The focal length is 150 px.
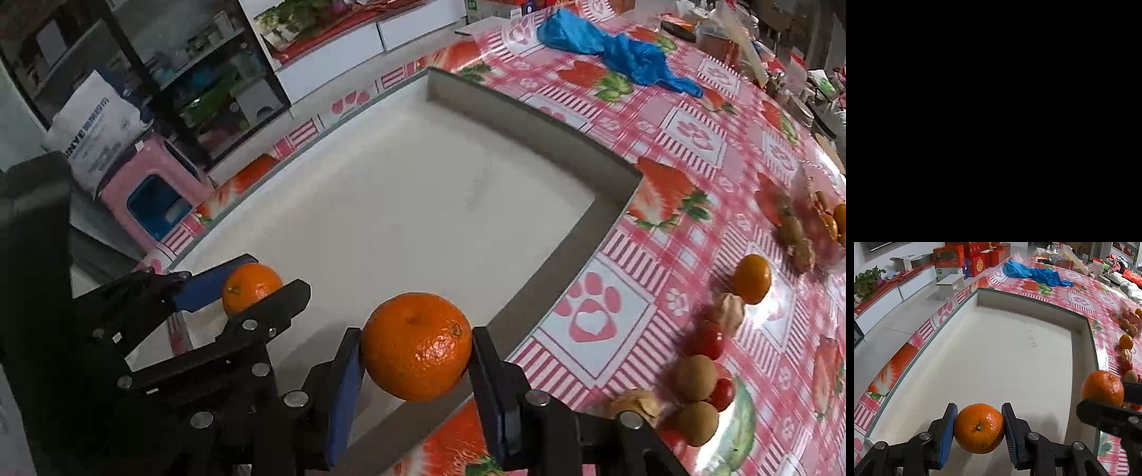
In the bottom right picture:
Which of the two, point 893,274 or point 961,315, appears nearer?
point 961,315

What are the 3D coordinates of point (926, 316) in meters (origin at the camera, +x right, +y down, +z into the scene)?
(-0.610, -0.376, 1.185)

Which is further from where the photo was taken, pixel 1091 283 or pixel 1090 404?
pixel 1091 283

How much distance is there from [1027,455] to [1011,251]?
4.018 meters

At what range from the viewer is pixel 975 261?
1683 mm

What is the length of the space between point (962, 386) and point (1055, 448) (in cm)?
12.9

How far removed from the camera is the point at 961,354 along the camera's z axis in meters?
0.204

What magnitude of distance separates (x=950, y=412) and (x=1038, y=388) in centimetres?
11.4

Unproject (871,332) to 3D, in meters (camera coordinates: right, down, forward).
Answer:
(-1.156, -0.267, 1.031)

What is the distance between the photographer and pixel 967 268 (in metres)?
1.679

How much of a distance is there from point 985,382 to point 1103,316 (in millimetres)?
354

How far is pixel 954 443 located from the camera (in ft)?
0.432

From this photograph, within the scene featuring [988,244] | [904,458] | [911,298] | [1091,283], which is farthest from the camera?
[988,244]

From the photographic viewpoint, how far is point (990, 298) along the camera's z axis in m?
0.270

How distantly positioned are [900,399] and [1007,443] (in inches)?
4.87

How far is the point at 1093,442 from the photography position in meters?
0.114

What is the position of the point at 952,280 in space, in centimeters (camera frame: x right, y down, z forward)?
(-41.6, -77.1, 128.5)

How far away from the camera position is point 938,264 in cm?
152.5

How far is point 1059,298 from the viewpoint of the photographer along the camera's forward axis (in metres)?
0.347

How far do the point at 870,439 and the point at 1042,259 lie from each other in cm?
102.8

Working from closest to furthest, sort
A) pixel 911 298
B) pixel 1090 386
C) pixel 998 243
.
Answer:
1. pixel 1090 386
2. pixel 911 298
3. pixel 998 243

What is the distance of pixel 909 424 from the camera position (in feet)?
0.448

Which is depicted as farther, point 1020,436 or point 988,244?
point 988,244
